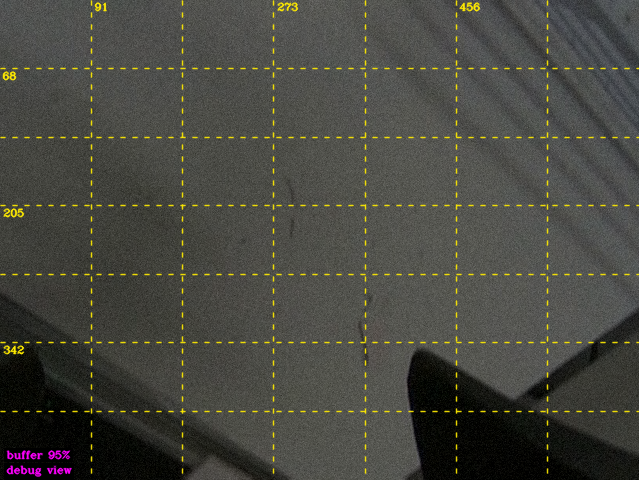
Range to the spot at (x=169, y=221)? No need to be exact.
12 inches
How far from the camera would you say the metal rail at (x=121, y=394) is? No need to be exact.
14 inches
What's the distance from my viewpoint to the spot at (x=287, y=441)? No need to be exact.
16 inches
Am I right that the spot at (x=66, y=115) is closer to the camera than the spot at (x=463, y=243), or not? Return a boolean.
true
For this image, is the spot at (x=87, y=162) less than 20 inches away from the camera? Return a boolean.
true
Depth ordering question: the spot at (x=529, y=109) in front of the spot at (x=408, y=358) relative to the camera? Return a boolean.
true
